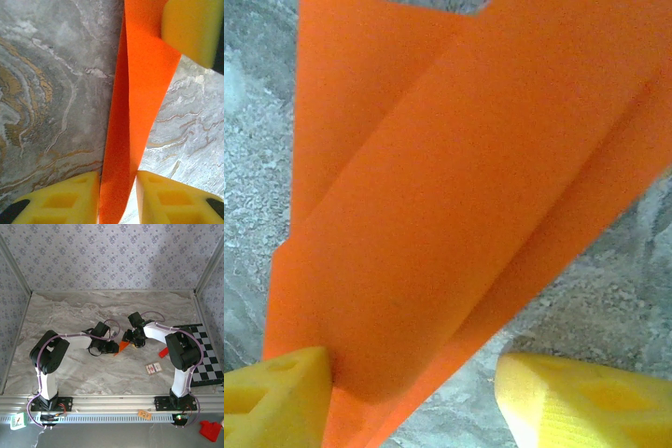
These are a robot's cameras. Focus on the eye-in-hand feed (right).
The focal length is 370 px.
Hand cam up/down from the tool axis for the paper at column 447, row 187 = up
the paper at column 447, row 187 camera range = 74 mm
